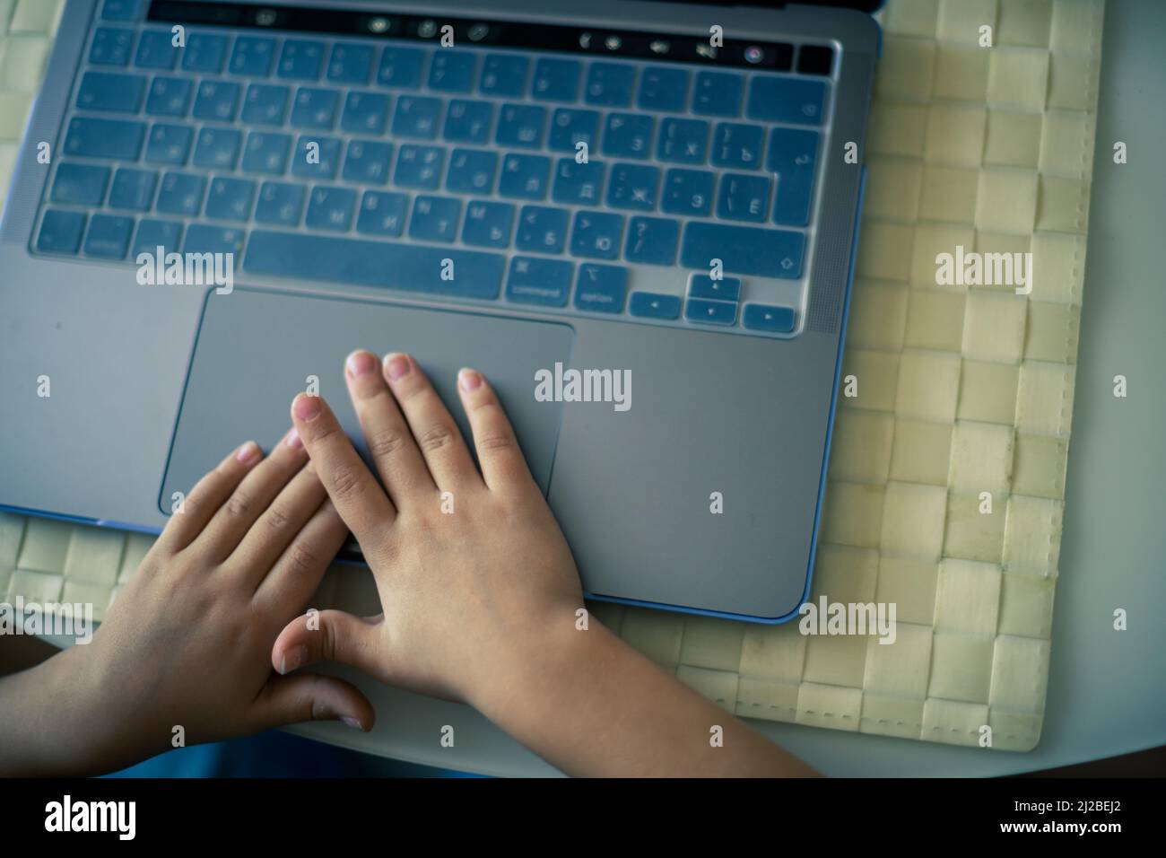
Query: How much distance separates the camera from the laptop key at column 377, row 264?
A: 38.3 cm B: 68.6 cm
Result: A
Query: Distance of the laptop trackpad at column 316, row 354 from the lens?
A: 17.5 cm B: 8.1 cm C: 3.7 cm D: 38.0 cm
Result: D
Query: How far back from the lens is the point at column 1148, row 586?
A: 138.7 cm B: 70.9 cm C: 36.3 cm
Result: C
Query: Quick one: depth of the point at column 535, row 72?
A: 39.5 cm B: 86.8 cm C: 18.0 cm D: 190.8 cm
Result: A
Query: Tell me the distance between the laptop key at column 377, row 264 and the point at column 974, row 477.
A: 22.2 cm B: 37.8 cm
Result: A
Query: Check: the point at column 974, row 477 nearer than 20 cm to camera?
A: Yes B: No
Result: B
